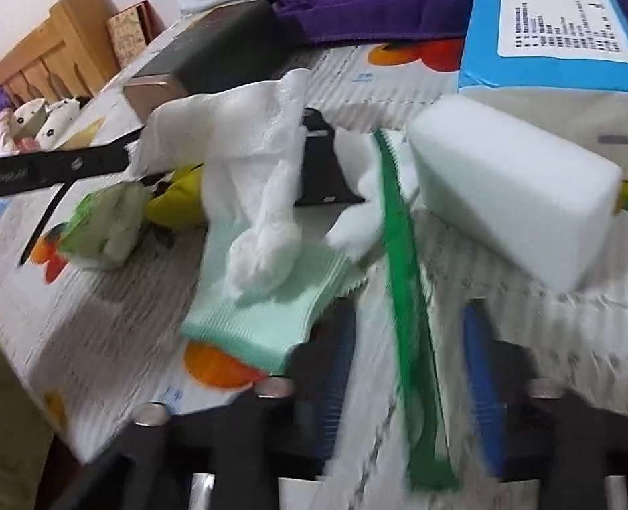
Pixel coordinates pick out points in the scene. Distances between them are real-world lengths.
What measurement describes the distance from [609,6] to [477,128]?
12.8 centimetres

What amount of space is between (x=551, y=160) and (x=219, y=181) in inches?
5.83

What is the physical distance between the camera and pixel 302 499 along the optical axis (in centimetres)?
13.6

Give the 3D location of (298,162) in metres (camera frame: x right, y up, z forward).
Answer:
(-0.008, 0.044, 0.197)

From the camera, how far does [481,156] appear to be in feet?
0.416

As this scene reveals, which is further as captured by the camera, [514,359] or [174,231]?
[174,231]

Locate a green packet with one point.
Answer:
(411,319)

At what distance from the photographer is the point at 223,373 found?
181mm

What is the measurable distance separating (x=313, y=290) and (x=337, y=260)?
0.058 feet

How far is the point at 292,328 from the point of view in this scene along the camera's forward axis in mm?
166

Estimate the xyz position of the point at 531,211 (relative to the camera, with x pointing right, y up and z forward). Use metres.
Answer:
(0.070, 0.013, 0.120)

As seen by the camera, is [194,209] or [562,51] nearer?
[562,51]

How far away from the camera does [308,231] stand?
190 mm

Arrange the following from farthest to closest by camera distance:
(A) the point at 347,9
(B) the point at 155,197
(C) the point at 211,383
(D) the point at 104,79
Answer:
1. (D) the point at 104,79
2. (A) the point at 347,9
3. (B) the point at 155,197
4. (C) the point at 211,383

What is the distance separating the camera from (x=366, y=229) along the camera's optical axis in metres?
0.182

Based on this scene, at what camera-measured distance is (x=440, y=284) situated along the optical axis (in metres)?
0.165

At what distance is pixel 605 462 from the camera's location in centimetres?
5.0

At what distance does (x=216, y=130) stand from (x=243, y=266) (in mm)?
76

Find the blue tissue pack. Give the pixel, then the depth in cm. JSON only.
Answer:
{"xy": [558, 51], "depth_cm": 13.8}
